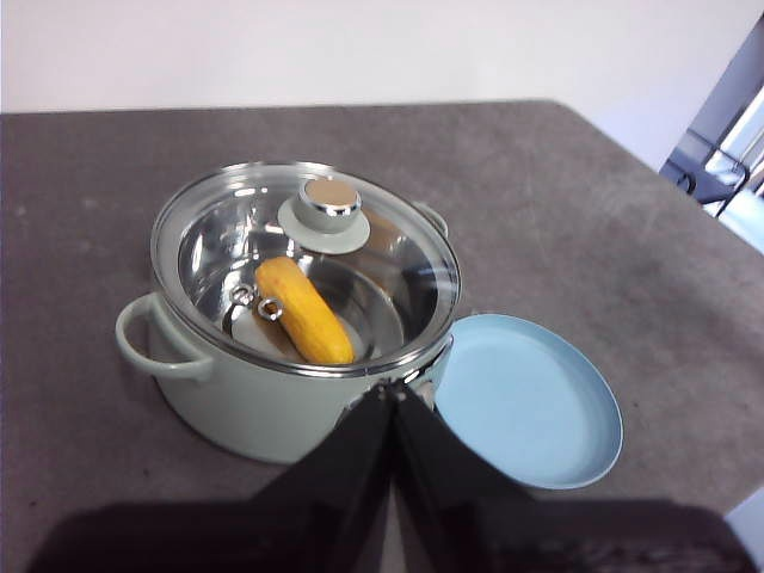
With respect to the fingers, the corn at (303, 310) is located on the left.
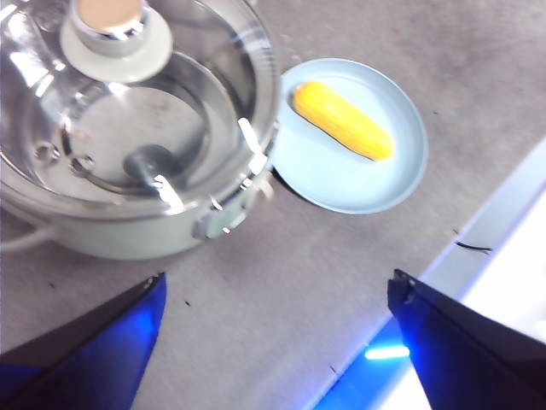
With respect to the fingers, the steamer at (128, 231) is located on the left.
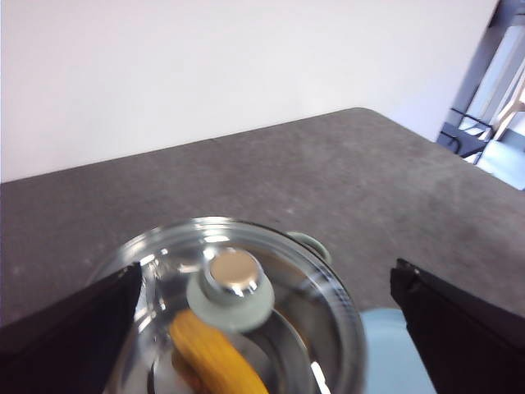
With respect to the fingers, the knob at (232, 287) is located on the left.
